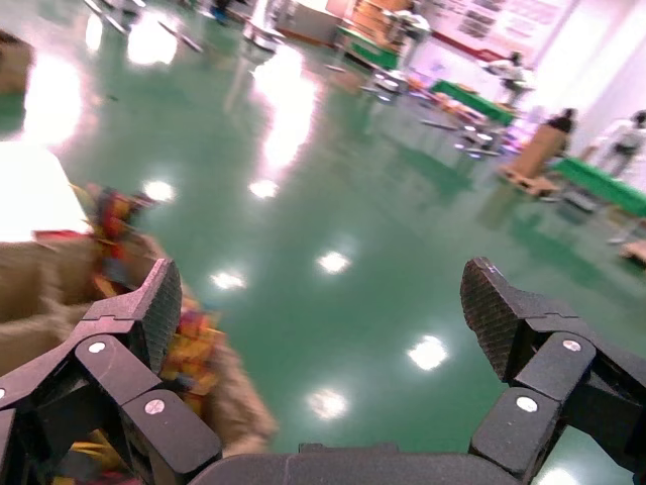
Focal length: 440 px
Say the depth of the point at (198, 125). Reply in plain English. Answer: About 3.05 m from the camera.
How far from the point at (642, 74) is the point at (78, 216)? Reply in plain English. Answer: Approximately 7.08 m.
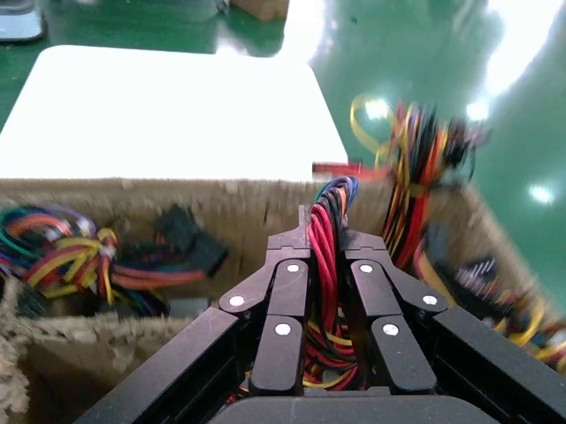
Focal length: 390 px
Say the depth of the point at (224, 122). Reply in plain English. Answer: About 0.73 m from the camera.
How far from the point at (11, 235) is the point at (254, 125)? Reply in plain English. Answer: Approximately 0.58 m.
